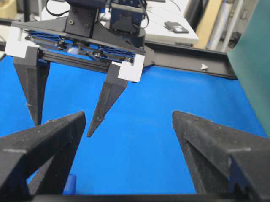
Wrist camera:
The z-distance from the camera to the table at pixel <186, 63> is 86.6 centimetres.
The z-distance from the camera to pixel <111, 179> is 46.4 centimetres.
The z-distance from the camera to the cluttered desk at pixel <186, 37> is 118.2 centimetres.
